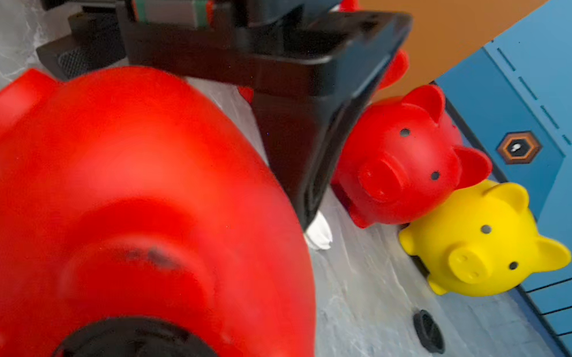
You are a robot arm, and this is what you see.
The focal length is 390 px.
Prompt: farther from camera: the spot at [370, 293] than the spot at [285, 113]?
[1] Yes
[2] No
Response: 1

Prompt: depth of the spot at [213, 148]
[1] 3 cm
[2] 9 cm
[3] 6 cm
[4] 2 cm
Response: 2

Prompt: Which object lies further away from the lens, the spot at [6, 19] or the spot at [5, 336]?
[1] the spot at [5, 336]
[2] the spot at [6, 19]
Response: 2

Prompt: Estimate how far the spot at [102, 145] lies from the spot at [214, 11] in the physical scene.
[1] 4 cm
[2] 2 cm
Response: 1

